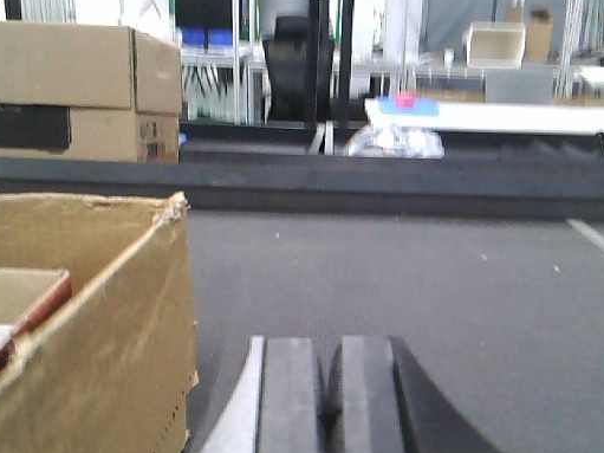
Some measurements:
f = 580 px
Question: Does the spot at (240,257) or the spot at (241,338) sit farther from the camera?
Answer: spot at (240,257)

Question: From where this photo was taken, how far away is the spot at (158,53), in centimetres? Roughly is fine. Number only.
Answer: 102

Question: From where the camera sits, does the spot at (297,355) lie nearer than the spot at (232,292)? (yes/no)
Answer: Yes.

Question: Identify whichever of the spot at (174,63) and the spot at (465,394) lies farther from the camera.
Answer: spot at (174,63)

